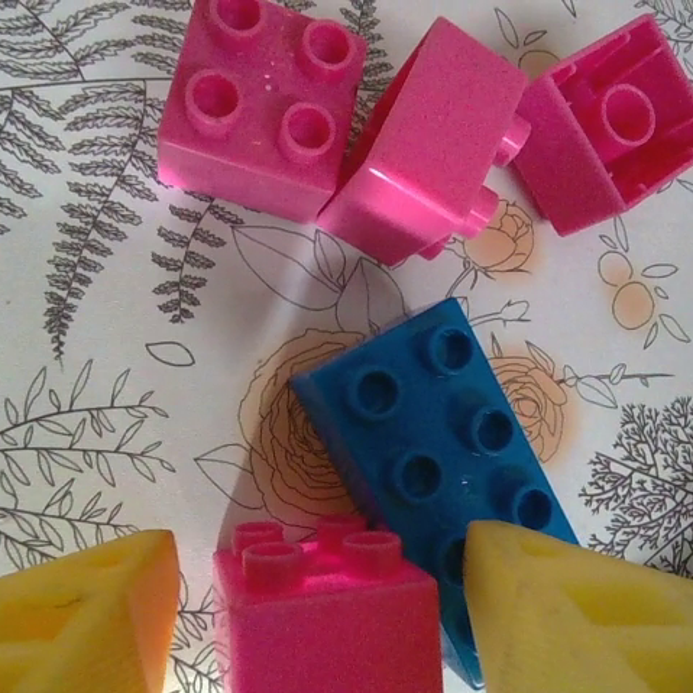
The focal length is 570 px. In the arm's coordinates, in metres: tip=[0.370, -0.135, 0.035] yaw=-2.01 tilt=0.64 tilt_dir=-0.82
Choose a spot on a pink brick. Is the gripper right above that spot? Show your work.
Pink brick: at (327, 601)
Spot straight below the gripper: (321, 554)
Error right in the image ≈ -0.002 m
Error up in the image ≈ -0.003 m
Image right, in the arm's axes = (cos(yaw), sin(yaw)) = (cos(-2.01), sin(-2.01)) = (-0.425, -0.905)
Image up, in the arm's axes = (-sin(yaw), cos(yaw)) = (0.905, -0.425)
Move = error right × image right + error up × image up = -0.002 × (-0.425, -0.905) + (-0.003) × (0.905, -0.425) = (-0.002, 0.003) m
Goal = tip + move = (0.370, -0.135) + (-0.002, 0.003) = (0.368, -0.132) m
Distance to move = √((-0.002)² + 0.003²) = 0.004 m
Lined up (within 0.02 m)? 0.004 < 0.02, so yes
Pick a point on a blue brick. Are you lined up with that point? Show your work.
Blue brick: at (436, 434)
Spot straight below the gripper: (321, 554)
Error right in the image ≈ 0.022 m
Error up in the image ≈ 0.020 m
Image right, in the arm's axes = (cos(yaw), sin(yaw)) = (cos(-2.01), sin(-2.01)) = (-0.425, -0.905)
Image up, in the arm's axes = (-sin(yaw), cos(yaw)) = (0.905, -0.425)
Move = error right × image right + error up × image up = 0.022 × (-0.425, -0.905) + 0.020 × (0.905, -0.425) = (0.009, -0.028) m
Goal = tip + move = (0.370, -0.135) + (0.009, -0.028) = (0.379, -0.163) m
Distance to move = √(0.009² + (-0.028)²) = 0.029 m
Lined up (within 0.02 m)? 0.029 ≥ 0.02, so no
